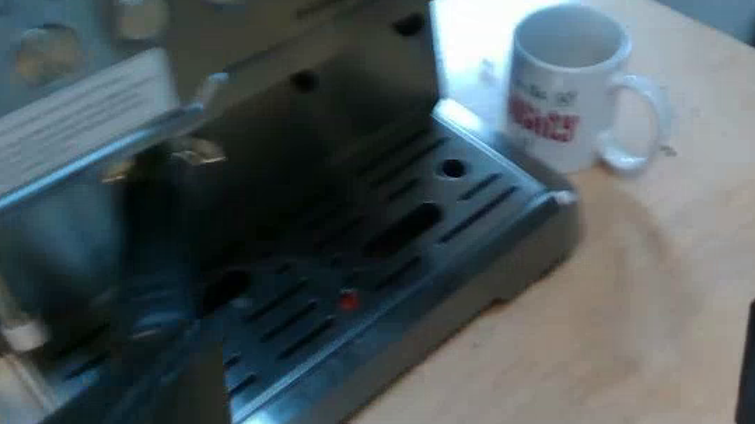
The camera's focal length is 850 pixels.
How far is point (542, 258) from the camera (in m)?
0.52
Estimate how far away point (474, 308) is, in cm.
48.6
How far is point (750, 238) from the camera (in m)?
0.57
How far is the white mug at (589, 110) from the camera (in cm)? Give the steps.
True size ≈ 11.2 cm
Edge pixels: (589, 7), (589, 167)
Size in the image = 167 - 7 = 160 px
Distance from the camera = focal length * true size / size in the image = 850 * 11.2 / 160 = 59.5 cm
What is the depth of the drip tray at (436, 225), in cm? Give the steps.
True size ≈ 11.4 cm
Edge pixels: (294, 210), (416, 362)
Size in the image = sqrt((416 - 294)^2 + (362 - 210)^2) = 195 px
Distance from the camera = focal length * true size / size in the image = 850 * 11.4 / 195 = 49.7 cm
